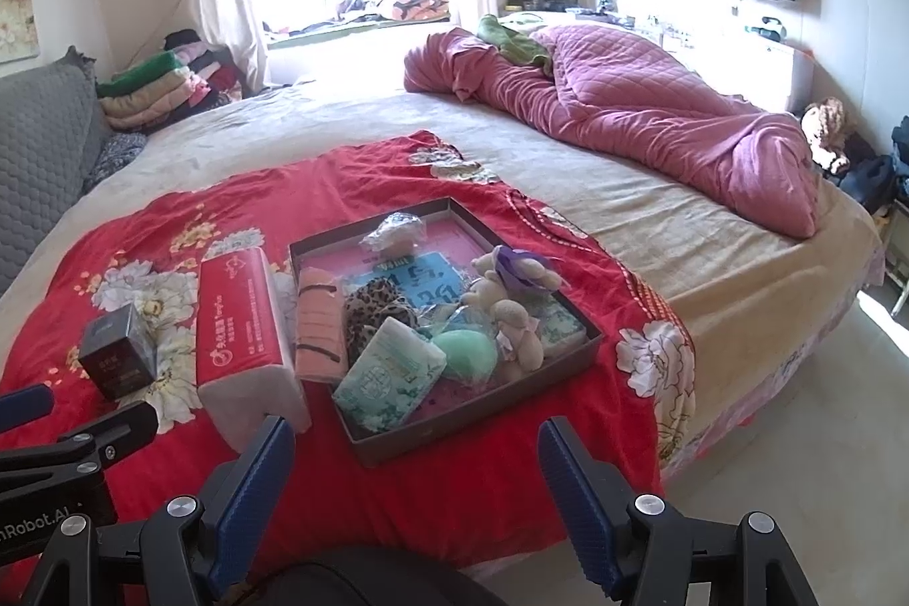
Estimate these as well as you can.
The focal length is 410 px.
- quick check: the small black box at (118, 351) or the red floral blanket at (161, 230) closer to cam? Tell me briefly.
- Closer: the small black box
- Let's figure out how wide the pink rolled towel is. (Unit: centimetres) Answer in a sentence.
- I'd say 4 centimetres.
- Report the depth value at the leopard-print cloth. (Unit: centimetres) Answer in a sentence.
- Its depth is about 36 centimetres.
- Width across the green-white tissue pack at (392, 377), please. (Unit: centimetres) Answer in a sentence.
- My estimate is 6 centimetres.
- Could you check which is nearer to the camera, the plush toy or the crumpled pink quilt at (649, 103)? Answer in a sentence.
- The plush toy sits closer.
- Report the longest visible dimension of the green-white tissue pack at (392, 377). (Unit: centimetres) Tell me briefly.
- Around 8 centimetres long.
